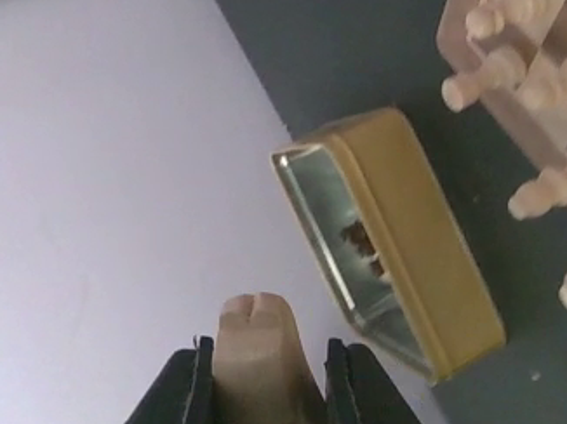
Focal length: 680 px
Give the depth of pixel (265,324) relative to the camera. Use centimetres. roughly 9.3 centimetres
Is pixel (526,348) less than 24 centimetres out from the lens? no
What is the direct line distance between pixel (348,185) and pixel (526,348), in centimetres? roughly 15.6 centimetres
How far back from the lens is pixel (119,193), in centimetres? roughly 77.0 centimetres
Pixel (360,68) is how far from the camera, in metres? roughly 0.478 metres
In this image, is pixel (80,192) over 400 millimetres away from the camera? yes
